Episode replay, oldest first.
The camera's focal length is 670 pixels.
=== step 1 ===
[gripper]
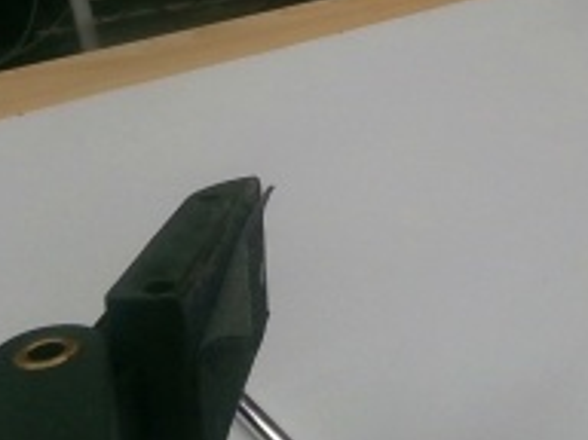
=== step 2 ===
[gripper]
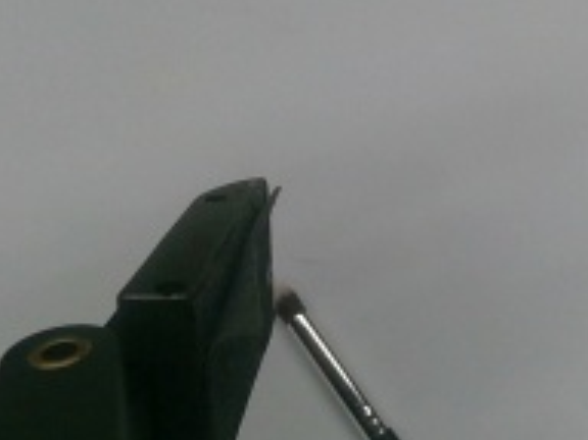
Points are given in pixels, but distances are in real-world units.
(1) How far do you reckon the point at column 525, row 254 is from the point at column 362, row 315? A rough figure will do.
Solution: That's roughly 54 mm.
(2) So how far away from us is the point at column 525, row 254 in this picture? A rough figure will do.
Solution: 200 mm from the camera.
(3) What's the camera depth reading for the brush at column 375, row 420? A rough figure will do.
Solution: Approximately 186 mm.
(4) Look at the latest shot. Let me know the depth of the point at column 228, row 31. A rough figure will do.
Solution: The camera is 240 mm from the point at column 228, row 31.
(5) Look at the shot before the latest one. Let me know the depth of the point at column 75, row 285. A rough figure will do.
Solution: I'd say 278 mm.
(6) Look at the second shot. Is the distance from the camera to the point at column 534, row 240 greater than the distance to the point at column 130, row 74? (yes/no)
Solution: no
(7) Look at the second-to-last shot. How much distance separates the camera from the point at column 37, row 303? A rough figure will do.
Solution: Approximately 271 mm.
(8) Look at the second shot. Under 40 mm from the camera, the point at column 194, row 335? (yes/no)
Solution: no
